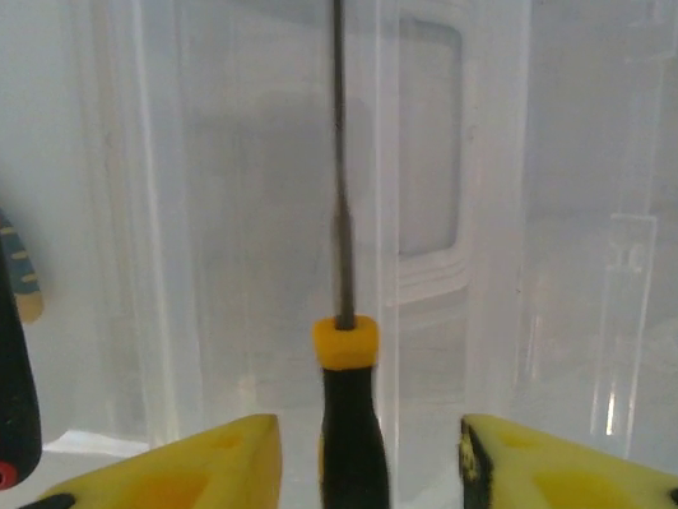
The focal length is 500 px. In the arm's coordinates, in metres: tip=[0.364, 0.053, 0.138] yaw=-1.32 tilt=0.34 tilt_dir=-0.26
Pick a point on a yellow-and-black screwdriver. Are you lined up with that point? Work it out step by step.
Yellow-and-black screwdriver: at (353, 467)
Spot straight below the gripper: (367, 438)
Offset right in the picture ≈ -0.002 m
Offset up in the picture ≈ -0.006 m
Picture right, in the arm's axes = (cos(yaw), sin(yaw)) = (cos(-1.32), sin(-1.32)) = (0.248, -0.969)
Picture up, in the arm's axes = (-sin(yaw), cos(yaw)) = (0.969, 0.248)
Move = offset right · picture right + offset up · picture up = -0.002 · (0.248, -0.969) + (-0.006) · (0.969, 0.248) = (-0.006, 0.000) m
Goal = tip + move = (0.364, 0.053) + (-0.006, 0.000) = (0.358, 0.053) m
Length of the move = √((-0.006)² + 0.000²) = 0.006 m
Lined up (within 0.02 m)? 0.006 < 0.02, so yes
